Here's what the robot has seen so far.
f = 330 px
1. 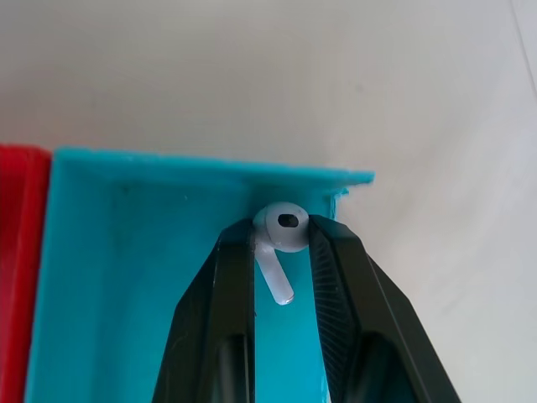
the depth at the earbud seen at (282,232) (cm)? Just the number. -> 9
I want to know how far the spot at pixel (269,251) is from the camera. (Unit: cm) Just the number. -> 10
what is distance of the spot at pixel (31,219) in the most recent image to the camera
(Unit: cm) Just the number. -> 7
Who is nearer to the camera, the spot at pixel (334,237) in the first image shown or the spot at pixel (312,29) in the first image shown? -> spot at pixel (334,237) in the first image shown
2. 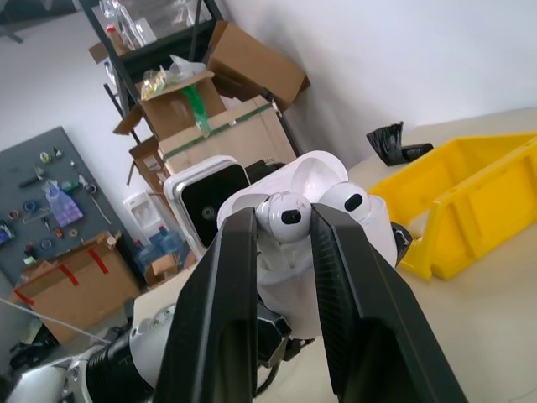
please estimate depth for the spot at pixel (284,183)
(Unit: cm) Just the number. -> 13
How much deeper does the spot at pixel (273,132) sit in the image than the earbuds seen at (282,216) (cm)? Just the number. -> 104
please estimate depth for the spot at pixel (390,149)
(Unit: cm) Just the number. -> 70
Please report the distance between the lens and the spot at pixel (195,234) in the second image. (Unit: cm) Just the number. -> 20
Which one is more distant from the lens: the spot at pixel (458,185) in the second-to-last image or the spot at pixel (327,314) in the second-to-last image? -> spot at pixel (458,185) in the second-to-last image
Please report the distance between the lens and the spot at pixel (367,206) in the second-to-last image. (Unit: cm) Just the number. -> 13
